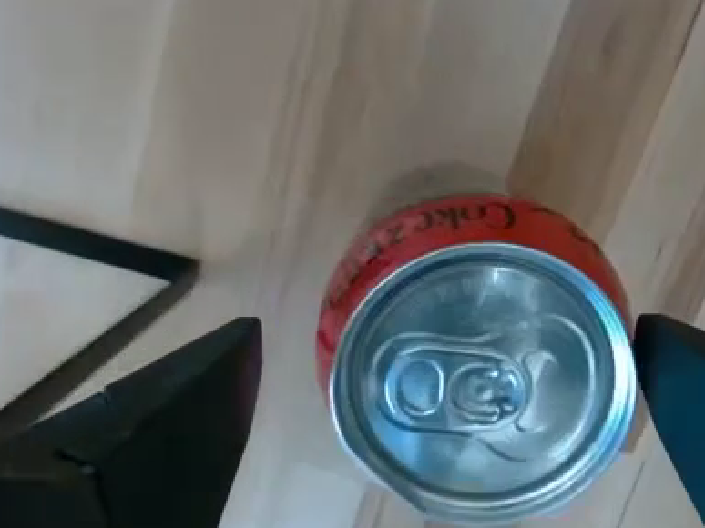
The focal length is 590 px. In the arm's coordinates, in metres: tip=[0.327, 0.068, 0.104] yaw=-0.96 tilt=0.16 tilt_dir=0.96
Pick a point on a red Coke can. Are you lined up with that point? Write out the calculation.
Red Coke can: at (478, 386)
Spot straight below the gripper: (453, 345)
Gap right in the picture: about 0.004 m
Gap up in the picture: about -0.004 m
Picture right, in the arm's axes = (cos(yaw), sin(yaw)) = (cos(-0.96), sin(-0.96)) = (0.574, -0.819)
Picture up, in the arm's axes = (-sin(yaw), cos(yaw)) = (0.819, 0.574)
Move = gap right * picture right + gap up * picture up = 0.004 * (0.574, -0.819) + (-0.004) * (0.819, 0.574) = (-0.001, -0.006) m
Goal = tip + move = (0.327, 0.068) + (-0.001, -0.006) = (0.326, 0.062) m
Distance to move = sqrt((-0.001)^2 + (-0.006)^2) = 0.006 m
Lined up (within 0.02 m)? 0.006 < 0.02, so yes
